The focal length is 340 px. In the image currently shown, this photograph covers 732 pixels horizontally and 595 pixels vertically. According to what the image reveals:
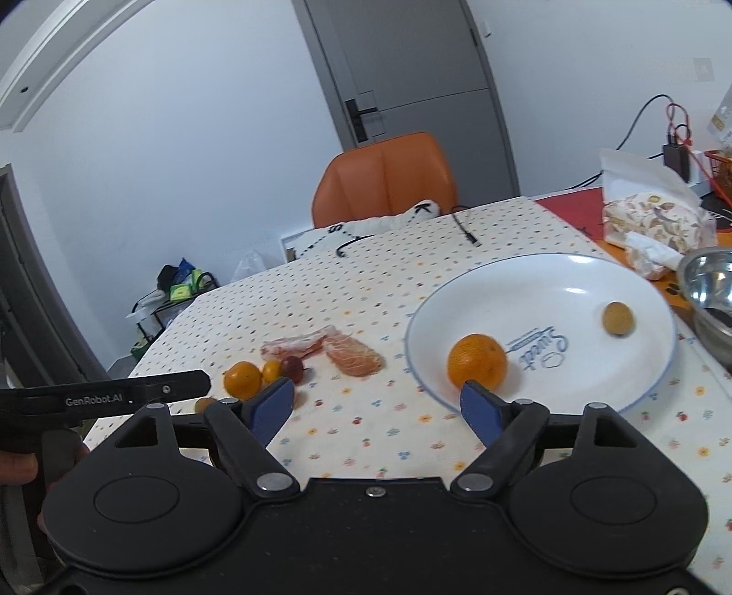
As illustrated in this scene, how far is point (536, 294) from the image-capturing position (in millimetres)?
292

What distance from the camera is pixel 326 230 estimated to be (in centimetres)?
101.0

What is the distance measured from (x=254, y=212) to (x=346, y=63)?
3.128ft

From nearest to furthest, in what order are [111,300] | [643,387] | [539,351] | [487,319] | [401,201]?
[643,387]
[539,351]
[487,319]
[401,201]
[111,300]

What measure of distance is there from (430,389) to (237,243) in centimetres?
190.8

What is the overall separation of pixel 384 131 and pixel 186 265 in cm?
139.3

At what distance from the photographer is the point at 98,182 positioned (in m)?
1.60

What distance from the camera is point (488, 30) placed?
4.016ft

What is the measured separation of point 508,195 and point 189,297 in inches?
75.47

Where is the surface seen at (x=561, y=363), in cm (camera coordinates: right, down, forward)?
(13.7, 4.5, 22.4)

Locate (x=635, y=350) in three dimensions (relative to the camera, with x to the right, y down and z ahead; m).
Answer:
(0.184, 0.034, 0.190)

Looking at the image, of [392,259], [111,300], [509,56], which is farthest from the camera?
[111,300]

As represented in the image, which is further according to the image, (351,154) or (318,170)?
(318,170)

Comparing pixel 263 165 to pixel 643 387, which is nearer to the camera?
pixel 643 387

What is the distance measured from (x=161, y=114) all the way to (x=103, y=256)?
1.08 metres

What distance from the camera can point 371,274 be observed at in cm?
48.6

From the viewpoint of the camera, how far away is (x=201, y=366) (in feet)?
1.31

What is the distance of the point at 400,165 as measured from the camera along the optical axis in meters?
0.97

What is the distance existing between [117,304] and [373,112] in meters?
2.20

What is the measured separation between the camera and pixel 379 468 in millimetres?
205

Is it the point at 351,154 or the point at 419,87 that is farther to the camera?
the point at 419,87

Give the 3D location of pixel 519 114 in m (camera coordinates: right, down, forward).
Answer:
(0.691, -0.907, 1.368)

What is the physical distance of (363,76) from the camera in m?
1.47
